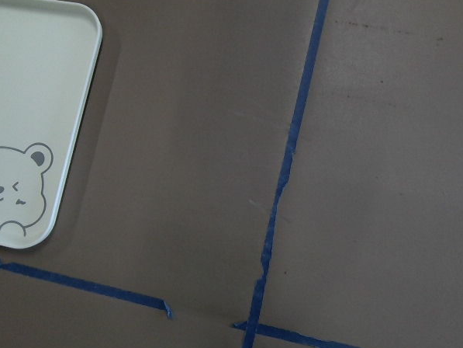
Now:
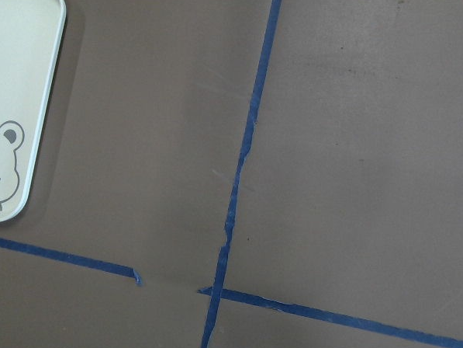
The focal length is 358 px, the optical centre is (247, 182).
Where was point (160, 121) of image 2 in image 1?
[195, 148]
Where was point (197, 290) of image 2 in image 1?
[231, 325]
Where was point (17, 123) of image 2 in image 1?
[46, 145]
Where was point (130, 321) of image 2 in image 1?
out of view
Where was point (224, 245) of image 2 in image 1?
[260, 278]
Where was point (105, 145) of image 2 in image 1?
[138, 171]
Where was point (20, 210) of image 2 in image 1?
[46, 236]
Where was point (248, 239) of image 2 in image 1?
[285, 272]
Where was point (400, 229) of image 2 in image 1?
[441, 266]
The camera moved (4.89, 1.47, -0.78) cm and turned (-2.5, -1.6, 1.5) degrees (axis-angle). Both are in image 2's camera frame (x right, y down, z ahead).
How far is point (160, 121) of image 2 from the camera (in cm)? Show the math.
Same point in image 1: (195, 148)
Lens distortion: small
With the camera's turn undone = (195, 148) rotated by (2.5, 1.6, -1.5) degrees = (204, 134)
Parallax in x = 204 - 160 = 44 px
Pixels from centre = 204 - 247 = -43 px
Depth = (focal length · move right - pixels from centre · move ahead) / parallax = (358 · 4.89 - (-43) · (-0.78)) / 44 = (1750.62 - 33.54) / 44 = 1717.08 / 44 = 39.0 cm
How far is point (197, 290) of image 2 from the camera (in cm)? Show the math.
Same point in image 1: (231, 325)
Lens distortion: small
With the camera's turn undone = (231, 325) rotated by (2.5, 1.6, -1.5) degrees = (245, 307)
Parallax in x = 245 - 197 = 48 px
Pixels from centre = 245 - 247 = -2 px
Depth = (focal length · move right - pixels from centre · move ahead) / parallax = (358 · 4.89 - (-2) · (-0.78)) / 48 = (1750.62 - 1.56) / 48 = 1749.06 / 48 = 36.4 cm
